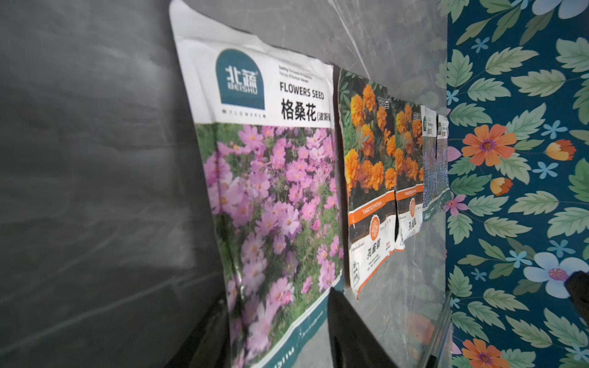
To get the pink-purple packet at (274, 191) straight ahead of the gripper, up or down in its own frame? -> up
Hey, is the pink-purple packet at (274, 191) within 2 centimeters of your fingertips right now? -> no
